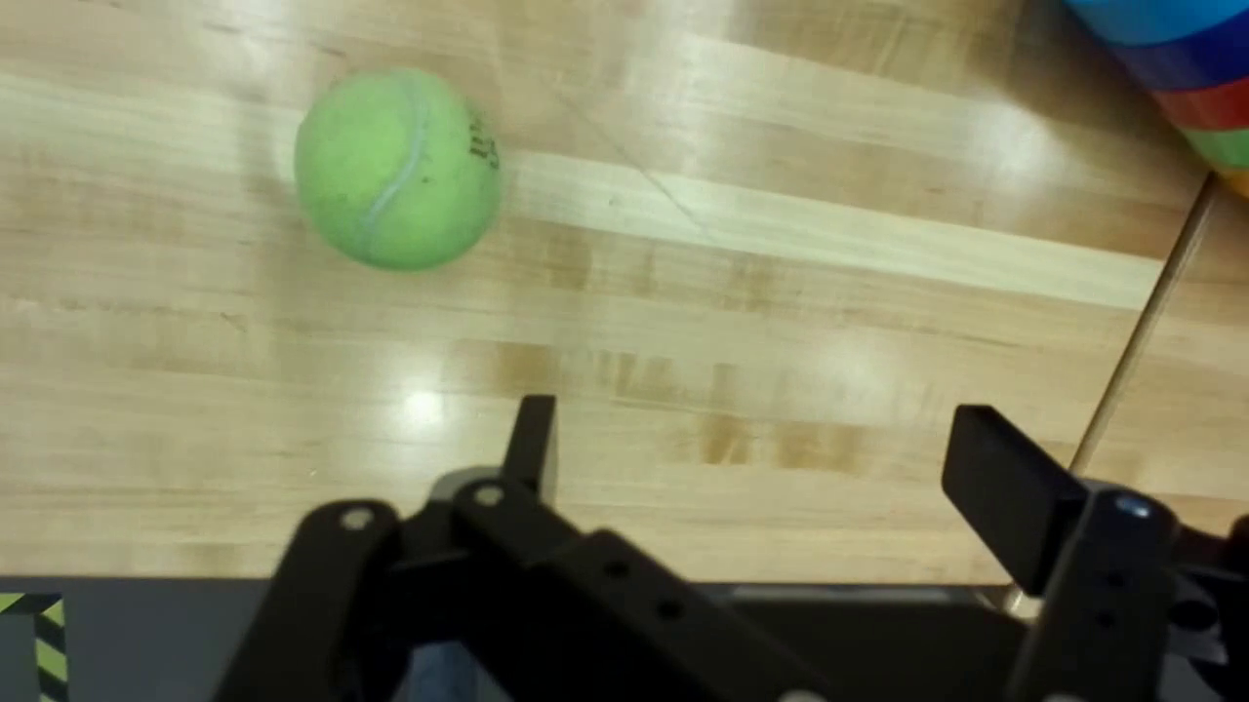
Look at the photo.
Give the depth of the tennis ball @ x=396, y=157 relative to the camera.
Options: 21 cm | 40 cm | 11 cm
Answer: 21 cm
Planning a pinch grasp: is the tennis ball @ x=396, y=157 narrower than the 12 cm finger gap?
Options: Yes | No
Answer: Yes
